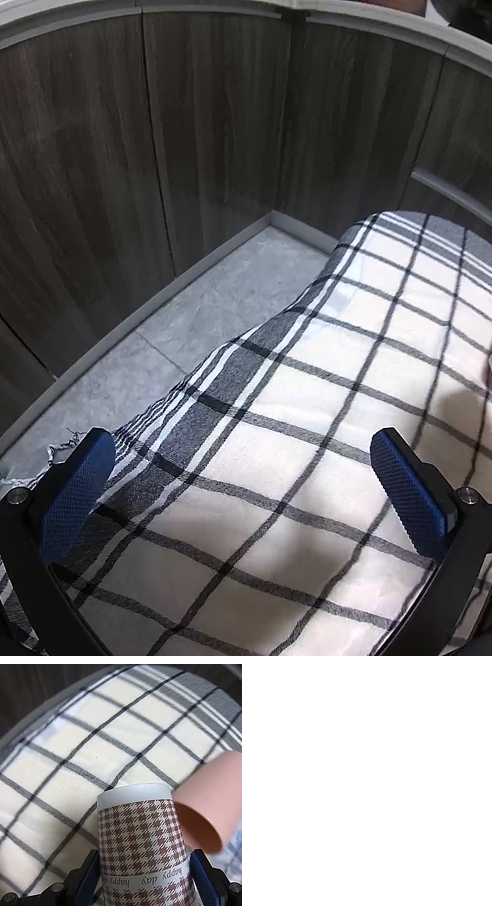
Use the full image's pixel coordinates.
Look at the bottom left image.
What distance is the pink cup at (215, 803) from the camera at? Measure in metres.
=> About 0.128 m.
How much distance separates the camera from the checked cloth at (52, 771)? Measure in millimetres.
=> About 189 mm.
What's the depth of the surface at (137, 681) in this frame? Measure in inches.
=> About 9.5 in.
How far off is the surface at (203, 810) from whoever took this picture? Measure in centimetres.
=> About 12.4 cm.
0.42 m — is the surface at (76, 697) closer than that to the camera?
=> Yes.
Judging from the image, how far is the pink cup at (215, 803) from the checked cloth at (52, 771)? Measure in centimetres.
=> About 16.8 cm.
